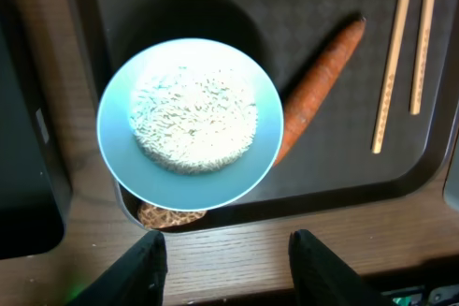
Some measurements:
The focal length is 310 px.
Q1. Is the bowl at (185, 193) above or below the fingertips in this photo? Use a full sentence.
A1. In the photo, the bowl at (185, 193) is above the fingertips.

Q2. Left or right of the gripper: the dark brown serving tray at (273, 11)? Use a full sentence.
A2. The dark brown serving tray at (273, 11) is positioned to the gripper's right.

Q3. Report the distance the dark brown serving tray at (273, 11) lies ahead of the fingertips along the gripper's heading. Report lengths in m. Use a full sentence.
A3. The along-axis distance from the fingertips to the dark brown serving tray at (273, 11) works out to 0.168 m.

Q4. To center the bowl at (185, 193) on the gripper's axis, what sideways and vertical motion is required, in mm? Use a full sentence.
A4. The alignment correction needed for the bowl at (185, 193) in the gripper's own frame is 31 mm left and 65 mm down.

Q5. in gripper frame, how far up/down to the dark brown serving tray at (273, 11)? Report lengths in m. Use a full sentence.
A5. For the arm to point straight at the dark brown serving tray at (273, 11), its up/down shift in the gripper frame is 0.058 m up.

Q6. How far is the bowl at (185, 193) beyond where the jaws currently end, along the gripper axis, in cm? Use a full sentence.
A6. The approach-axis offset between the TCP and the bowl at (185, 193) is 11.5 cm.

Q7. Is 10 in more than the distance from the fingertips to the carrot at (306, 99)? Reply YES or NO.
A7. YES

